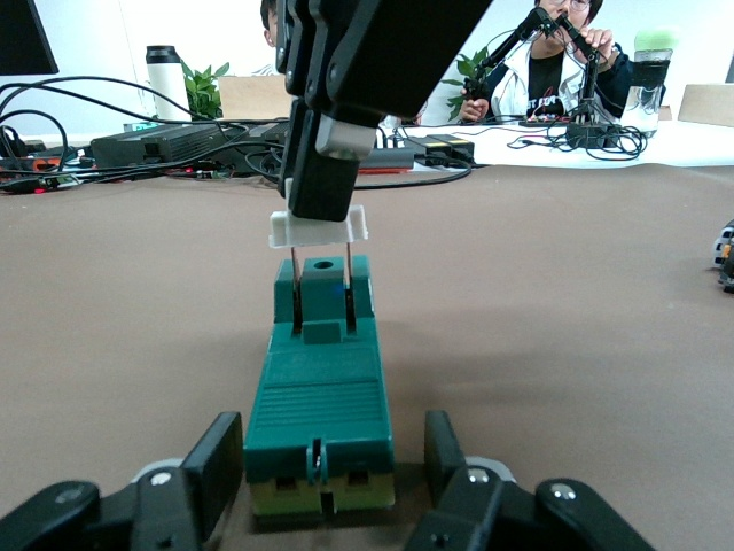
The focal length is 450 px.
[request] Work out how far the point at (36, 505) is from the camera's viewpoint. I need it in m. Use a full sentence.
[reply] The distance between the camera and the point at (36, 505) comes out to 0.100m.
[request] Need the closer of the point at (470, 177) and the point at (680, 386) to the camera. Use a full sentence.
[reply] Depth-wise, of the point at (470, 177) and the point at (680, 386), the nearer is the point at (680, 386).
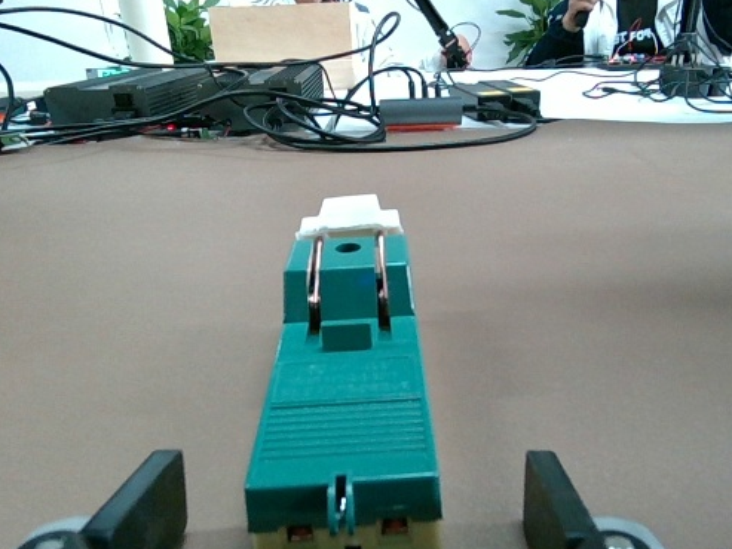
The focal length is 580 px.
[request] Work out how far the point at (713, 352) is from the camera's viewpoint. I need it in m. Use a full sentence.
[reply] The distance between the camera and the point at (713, 352) comes out to 0.210m.
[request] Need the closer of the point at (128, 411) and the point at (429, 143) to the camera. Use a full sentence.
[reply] Depth-wise, of the point at (128, 411) and the point at (429, 143), the nearer is the point at (128, 411).
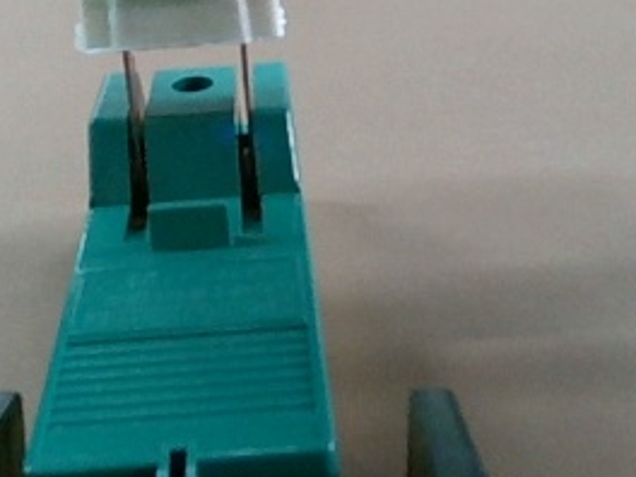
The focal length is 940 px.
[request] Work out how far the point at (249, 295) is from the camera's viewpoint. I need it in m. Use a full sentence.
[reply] The distance between the camera and the point at (249, 295) comes out to 0.163m.
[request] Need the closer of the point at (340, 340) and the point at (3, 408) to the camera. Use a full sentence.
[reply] Depth-wise, of the point at (340, 340) and the point at (3, 408), the nearer is the point at (3, 408).
